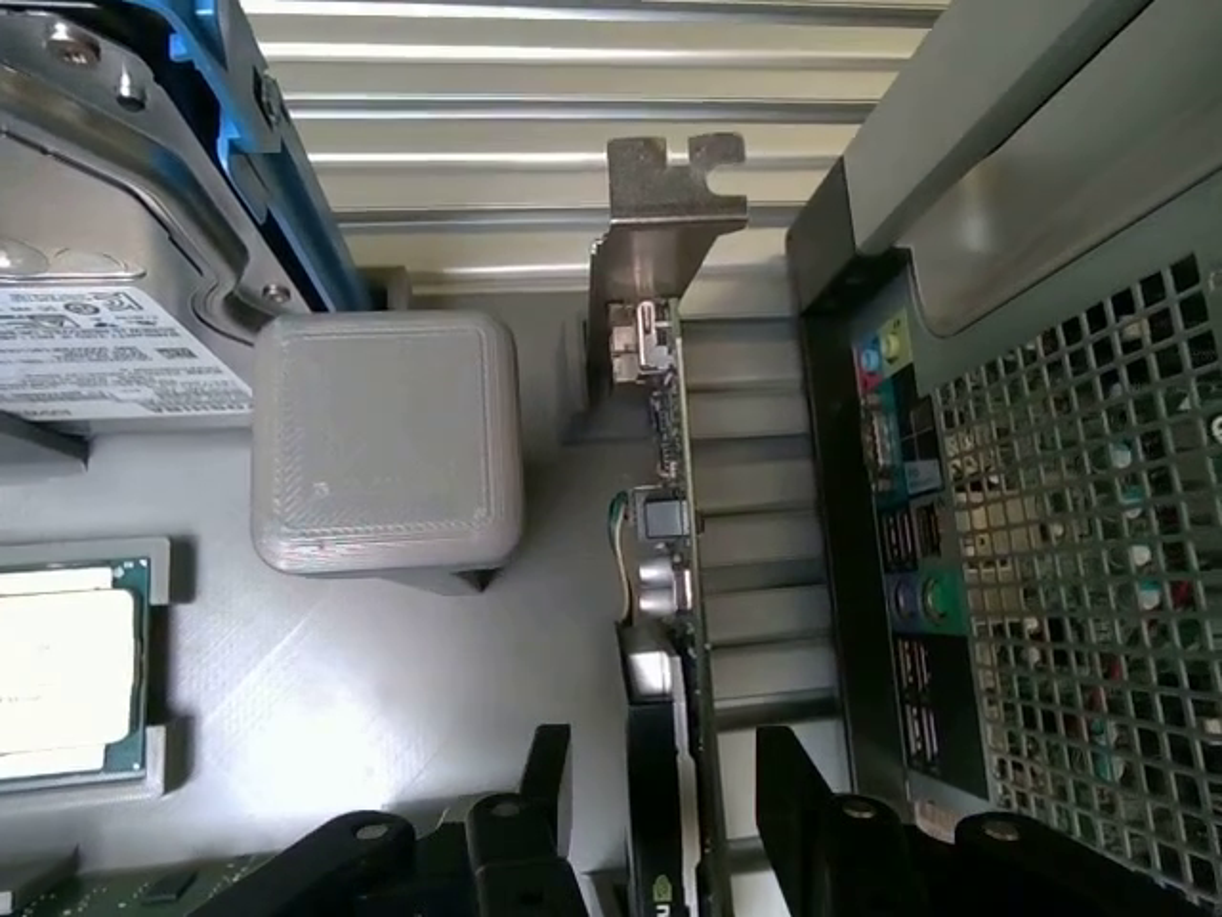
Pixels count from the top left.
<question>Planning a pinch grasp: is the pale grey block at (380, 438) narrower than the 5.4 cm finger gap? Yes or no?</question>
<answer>Yes.</answer>
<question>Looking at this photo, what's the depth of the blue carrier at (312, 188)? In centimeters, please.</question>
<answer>That's 12.7 cm.</answer>
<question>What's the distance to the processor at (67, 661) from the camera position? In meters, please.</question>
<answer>About 0.182 m from the camera.</answer>
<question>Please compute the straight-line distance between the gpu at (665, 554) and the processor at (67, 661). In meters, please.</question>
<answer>Approximately 0.151 m.</answer>
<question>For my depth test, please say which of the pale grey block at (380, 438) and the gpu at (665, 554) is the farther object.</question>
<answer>I'd go with the gpu.</answer>
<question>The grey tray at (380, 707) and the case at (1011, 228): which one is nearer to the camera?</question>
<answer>Looks like the case.</answer>
